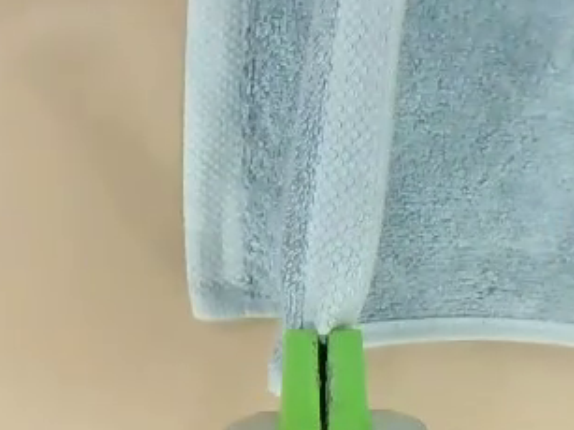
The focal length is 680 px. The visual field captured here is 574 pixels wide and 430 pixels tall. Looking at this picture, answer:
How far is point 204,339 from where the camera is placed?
0.229 meters

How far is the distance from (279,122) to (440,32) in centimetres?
5.7

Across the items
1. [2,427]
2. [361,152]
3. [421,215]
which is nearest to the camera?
[361,152]

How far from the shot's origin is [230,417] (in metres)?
0.235

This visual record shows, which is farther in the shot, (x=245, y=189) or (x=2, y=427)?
(x=2, y=427)

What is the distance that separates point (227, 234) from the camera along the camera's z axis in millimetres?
220

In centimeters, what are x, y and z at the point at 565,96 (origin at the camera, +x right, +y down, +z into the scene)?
(9.0, -3.8, 20.4)

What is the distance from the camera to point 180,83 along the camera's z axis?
21.1cm

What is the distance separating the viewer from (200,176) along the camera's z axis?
0.710 feet

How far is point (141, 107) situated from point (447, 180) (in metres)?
0.101

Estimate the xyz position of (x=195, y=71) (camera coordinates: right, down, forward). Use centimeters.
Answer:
(-2.9, -4.5, 20.9)

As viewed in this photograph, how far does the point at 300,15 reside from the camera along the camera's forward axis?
0.201 m

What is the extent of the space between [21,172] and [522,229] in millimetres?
169

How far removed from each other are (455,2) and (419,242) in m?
0.077

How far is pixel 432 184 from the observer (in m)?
0.212

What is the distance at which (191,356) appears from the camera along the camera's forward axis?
23.0 centimetres

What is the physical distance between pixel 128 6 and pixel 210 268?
0.089 metres

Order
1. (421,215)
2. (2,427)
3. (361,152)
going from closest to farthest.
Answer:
(361,152), (421,215), (2,427)

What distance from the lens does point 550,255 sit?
21.5cm

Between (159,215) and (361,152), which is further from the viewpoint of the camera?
(159,215)

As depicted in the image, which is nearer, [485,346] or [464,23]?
[464,23]

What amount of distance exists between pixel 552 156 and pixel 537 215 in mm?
20

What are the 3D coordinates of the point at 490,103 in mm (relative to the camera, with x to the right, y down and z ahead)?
(64, -35, 206)
